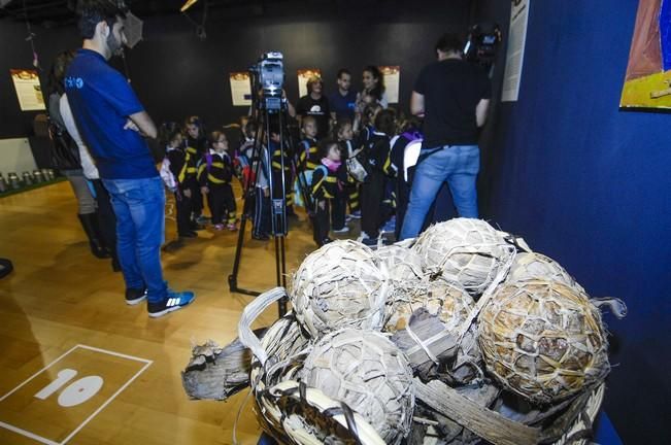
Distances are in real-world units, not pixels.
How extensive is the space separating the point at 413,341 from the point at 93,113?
1780mm

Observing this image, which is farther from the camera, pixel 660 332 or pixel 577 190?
pixel 577 190

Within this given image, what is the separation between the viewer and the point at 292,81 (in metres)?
5.62

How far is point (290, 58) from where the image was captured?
18.0ft

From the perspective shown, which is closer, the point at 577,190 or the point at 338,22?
the point at 577,190

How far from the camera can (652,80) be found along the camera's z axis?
0.88 meters

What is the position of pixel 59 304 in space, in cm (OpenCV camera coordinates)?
(-183, 54, 227)

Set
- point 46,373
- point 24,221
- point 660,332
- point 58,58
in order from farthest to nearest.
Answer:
point 24,221
point 58,58
point 46,373
point 660,332

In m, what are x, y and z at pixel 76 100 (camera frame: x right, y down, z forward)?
(-1.23, -0.58, 1.62)

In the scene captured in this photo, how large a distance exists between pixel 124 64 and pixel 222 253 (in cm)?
549

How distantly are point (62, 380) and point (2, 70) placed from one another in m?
6.58

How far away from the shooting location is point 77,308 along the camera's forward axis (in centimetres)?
221

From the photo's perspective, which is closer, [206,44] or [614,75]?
[614,75]

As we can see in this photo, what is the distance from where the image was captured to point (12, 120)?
580 centimetres

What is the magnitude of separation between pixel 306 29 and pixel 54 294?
4.76 metres

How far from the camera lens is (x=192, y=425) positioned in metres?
1.38

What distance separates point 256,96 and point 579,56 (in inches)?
57.1

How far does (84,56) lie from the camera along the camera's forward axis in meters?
1.59

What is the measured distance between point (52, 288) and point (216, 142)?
1853 mm

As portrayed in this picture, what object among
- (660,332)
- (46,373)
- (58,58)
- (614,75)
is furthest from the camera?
(58,58)

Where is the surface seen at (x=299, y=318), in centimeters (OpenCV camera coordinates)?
(-8, 22, 78)

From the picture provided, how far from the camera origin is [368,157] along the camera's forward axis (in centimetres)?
288

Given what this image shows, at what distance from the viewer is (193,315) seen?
2.10 meters
